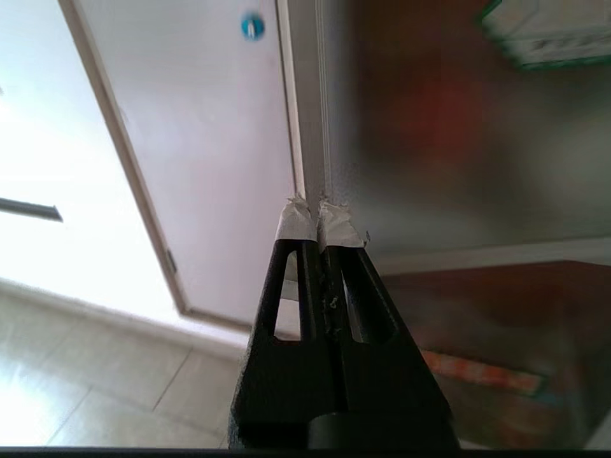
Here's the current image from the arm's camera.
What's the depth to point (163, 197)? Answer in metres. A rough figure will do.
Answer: Roughly 1.3m from the viewpoint.
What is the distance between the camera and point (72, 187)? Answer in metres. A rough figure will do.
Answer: Around 1.4m.
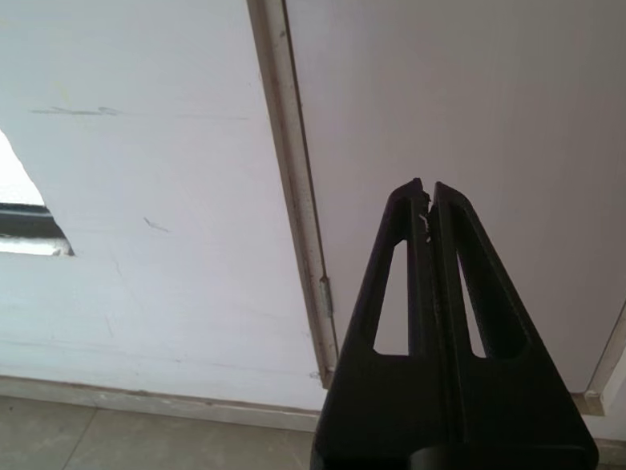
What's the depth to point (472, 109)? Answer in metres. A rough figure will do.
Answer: Roughly 0.6m from the viewpoint.
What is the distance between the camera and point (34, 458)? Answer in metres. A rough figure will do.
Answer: Around 1.3m.
